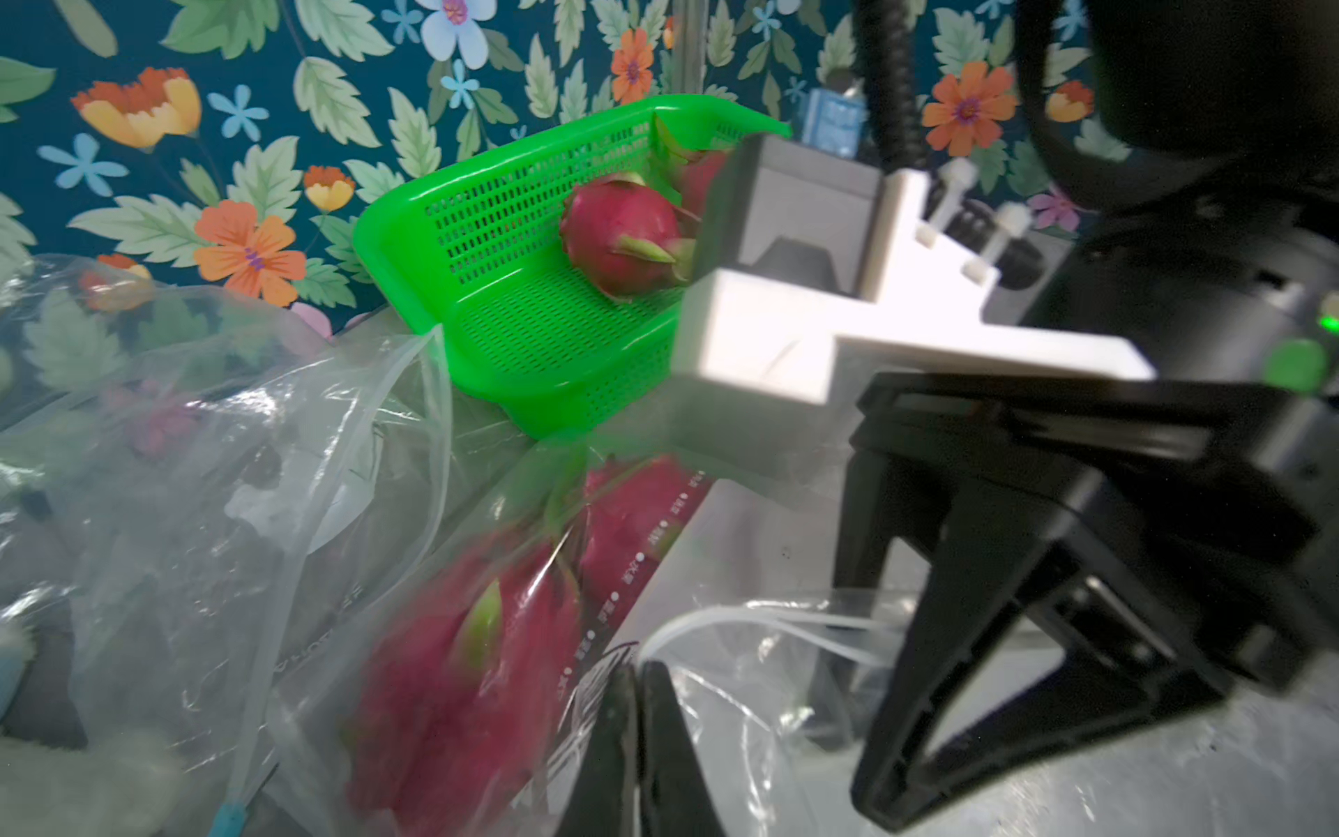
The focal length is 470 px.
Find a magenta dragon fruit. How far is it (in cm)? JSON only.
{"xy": [625, 245], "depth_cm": 37.7}
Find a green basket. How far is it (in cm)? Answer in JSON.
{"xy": [457, 245], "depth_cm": 42.4}
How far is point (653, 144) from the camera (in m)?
0.495
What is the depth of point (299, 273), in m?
0.403
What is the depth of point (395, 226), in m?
0.369
